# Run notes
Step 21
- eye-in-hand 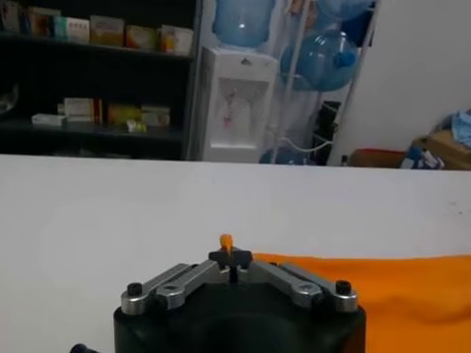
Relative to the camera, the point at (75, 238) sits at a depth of 30 cm.
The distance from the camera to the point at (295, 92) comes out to 192 cm.
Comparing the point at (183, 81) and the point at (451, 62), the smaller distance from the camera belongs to the point at (183, 81).
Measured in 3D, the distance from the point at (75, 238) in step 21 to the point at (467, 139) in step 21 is 240 cm.
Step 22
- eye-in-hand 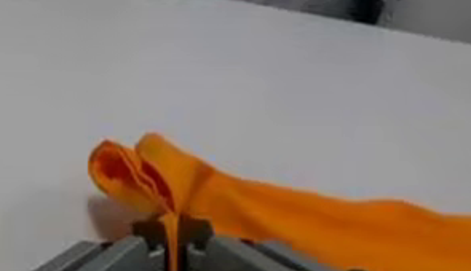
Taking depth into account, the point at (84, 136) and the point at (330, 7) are 194 cm apart.
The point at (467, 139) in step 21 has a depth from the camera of 206 cm.
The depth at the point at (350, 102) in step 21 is 163 cm.
